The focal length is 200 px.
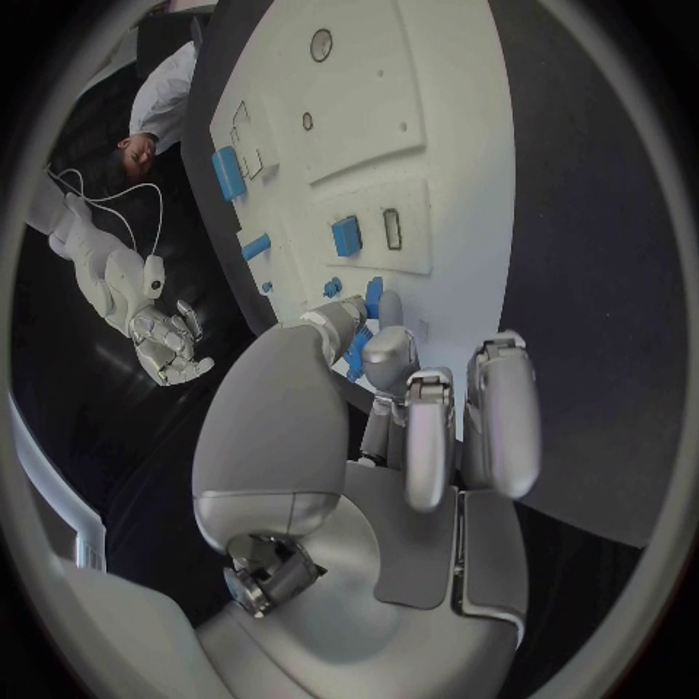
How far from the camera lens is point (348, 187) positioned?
13.7 cm

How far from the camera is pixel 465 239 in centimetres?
10.5

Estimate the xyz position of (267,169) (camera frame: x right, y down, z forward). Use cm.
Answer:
(-8.8, -15.0, 16.3)

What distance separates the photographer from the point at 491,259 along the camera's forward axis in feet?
0.326

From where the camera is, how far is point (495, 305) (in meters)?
0.112

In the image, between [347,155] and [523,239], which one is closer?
[523,239]

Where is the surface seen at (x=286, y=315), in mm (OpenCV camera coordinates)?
(-123, -53, 358)

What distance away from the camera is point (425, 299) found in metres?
0.150

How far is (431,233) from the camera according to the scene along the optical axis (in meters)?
0.117

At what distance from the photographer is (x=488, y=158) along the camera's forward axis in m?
0.071

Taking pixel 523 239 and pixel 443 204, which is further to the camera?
pixel 443 204

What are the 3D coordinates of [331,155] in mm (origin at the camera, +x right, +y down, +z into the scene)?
(-16, -116, 121)

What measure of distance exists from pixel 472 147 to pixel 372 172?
2.74 inches

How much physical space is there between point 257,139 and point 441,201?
179mm

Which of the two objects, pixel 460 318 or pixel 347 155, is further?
pixel 460 318

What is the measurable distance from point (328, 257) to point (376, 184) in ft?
0.274

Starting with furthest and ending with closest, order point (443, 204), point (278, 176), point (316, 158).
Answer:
1. point (278, 176)
2. point (316, 158)
3. point (443, 204)

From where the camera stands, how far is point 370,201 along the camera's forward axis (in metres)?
0.126

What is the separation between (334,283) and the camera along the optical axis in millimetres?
207

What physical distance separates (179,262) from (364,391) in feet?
2.938

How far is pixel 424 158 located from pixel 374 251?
0.222ft

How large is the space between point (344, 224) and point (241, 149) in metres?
0.178

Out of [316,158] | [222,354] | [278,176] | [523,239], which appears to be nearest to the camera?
[523,239]
